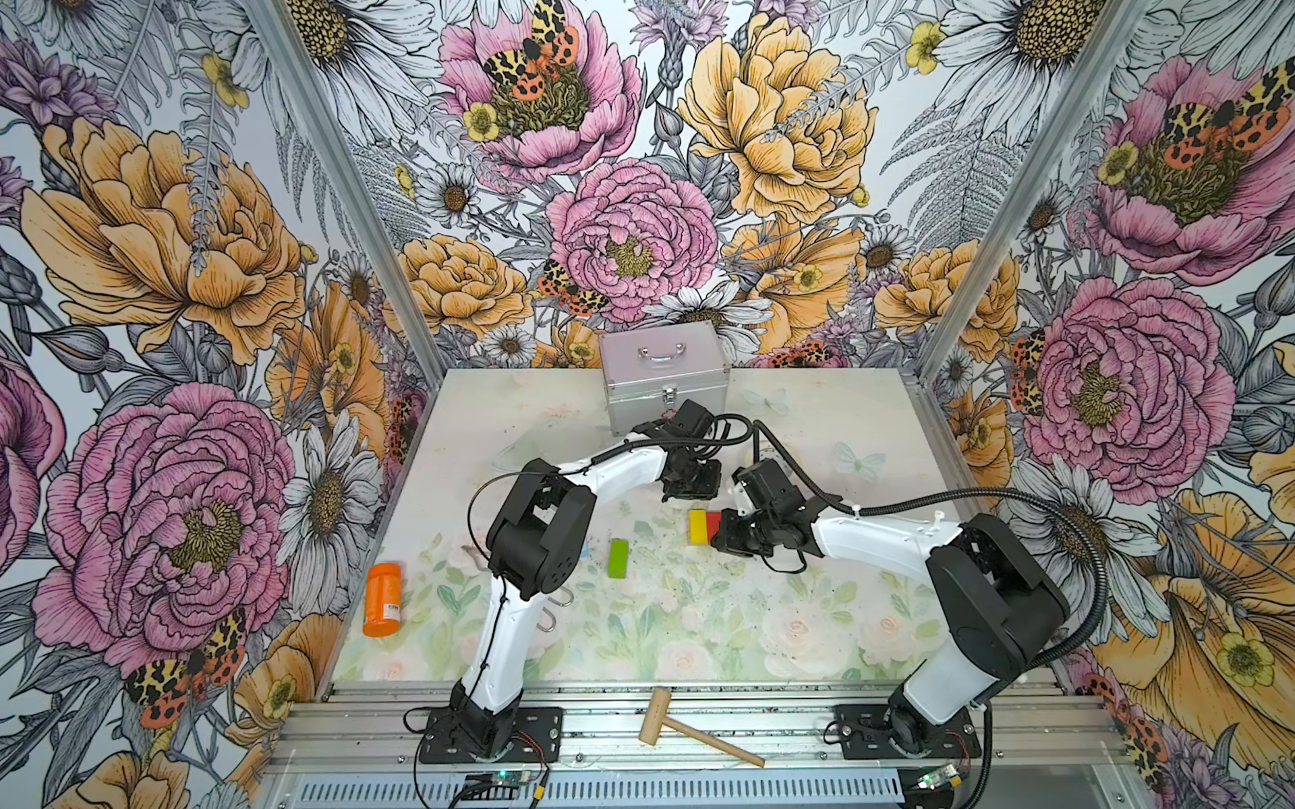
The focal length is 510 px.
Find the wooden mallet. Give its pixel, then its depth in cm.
(656, 721), 75.1 cm
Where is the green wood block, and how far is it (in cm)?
(620, 552), 93.9 cm
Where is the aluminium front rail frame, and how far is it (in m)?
(726, 739), 0.763 m
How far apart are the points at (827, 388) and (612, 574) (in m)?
0.677
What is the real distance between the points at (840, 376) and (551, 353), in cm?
70.7
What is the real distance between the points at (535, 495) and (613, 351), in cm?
52.1
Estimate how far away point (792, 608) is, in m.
0.879
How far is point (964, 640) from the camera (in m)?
0.496
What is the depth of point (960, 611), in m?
0.483
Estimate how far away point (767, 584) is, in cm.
90.8
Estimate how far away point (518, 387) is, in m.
1.208
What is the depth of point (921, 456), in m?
1.095
